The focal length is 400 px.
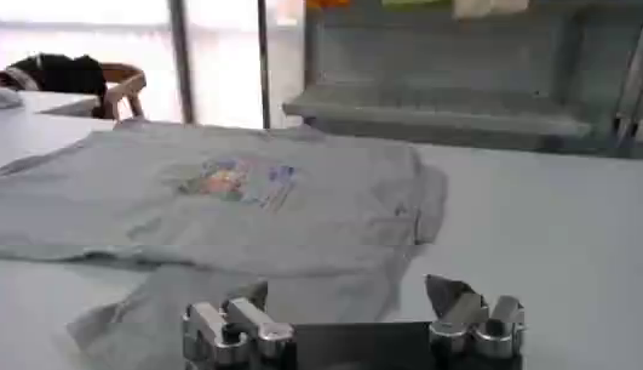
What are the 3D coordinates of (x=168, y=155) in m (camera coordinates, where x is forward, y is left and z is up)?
(0.622, 0.231, 0.043)

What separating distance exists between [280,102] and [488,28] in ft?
2.551

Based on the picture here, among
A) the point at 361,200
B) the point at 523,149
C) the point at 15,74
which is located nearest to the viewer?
the point at 361,200

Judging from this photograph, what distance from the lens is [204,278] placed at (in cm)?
32.9

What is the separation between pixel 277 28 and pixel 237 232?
5.175ft

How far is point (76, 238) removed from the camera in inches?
15.47

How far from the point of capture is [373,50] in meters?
1.529

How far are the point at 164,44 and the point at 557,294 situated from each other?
2.094 m

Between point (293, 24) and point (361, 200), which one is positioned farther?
point (293, 24)

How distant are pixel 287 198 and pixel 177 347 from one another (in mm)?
249

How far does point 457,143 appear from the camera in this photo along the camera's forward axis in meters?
1.545

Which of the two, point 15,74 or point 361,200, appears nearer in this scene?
point 361,200

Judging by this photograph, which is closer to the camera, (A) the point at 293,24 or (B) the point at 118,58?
(A) the point at 293,24

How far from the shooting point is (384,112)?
1205 mm

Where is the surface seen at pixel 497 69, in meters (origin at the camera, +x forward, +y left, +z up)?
(1.444, -0.639, 0.417)

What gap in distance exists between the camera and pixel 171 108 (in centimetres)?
212.8

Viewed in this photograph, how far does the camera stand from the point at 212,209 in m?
0.454

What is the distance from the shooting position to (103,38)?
82.22 inches

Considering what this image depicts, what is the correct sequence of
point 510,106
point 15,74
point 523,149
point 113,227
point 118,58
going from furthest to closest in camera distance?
point 118,58 → point 15,74 → point 523,149 → point 510,106 → point 113,227

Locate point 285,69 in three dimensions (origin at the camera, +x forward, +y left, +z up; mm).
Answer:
(1850, 162, 518)

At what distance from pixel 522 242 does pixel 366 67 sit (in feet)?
4.171

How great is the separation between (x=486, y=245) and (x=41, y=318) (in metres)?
0.378

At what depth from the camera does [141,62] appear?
6.832 feet
